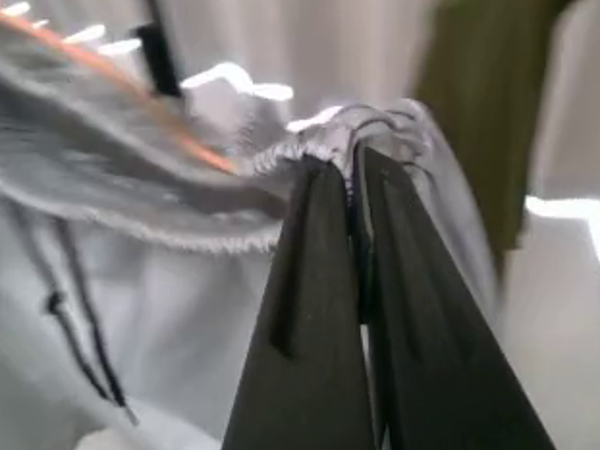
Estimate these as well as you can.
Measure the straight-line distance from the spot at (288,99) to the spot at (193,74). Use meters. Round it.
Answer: Just about 0.37 m.
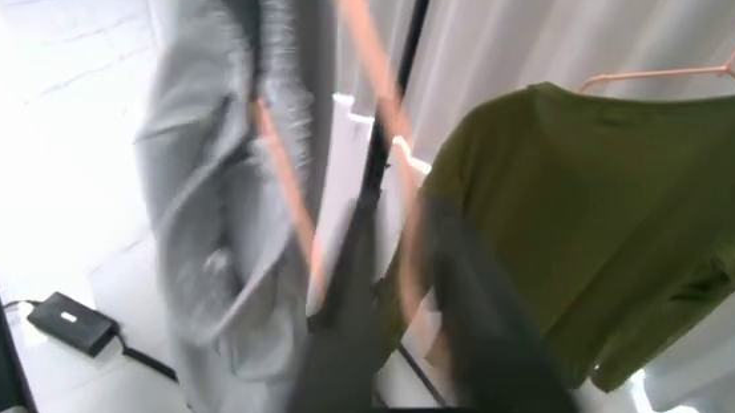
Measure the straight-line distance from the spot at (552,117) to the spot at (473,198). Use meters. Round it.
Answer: Just about 0.12 m.
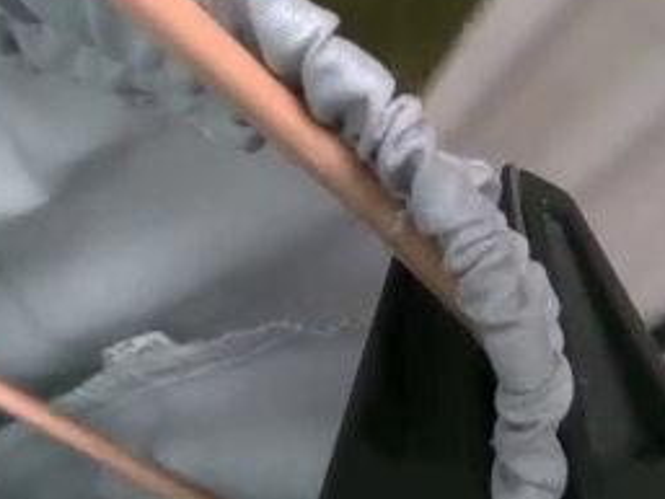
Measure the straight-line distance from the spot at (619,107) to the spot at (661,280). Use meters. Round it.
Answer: Just about 0.29 m.
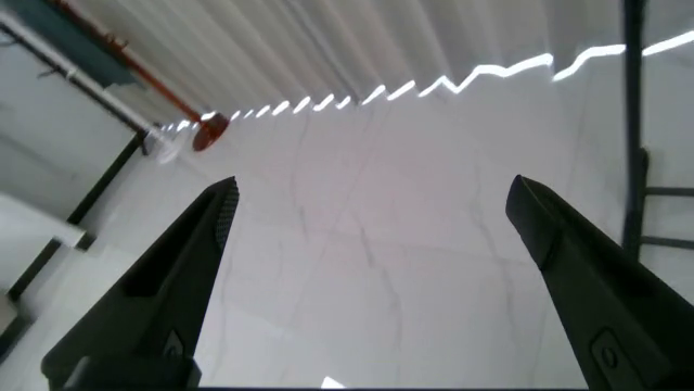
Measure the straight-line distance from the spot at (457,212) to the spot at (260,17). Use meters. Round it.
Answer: Just about 1.26 m.
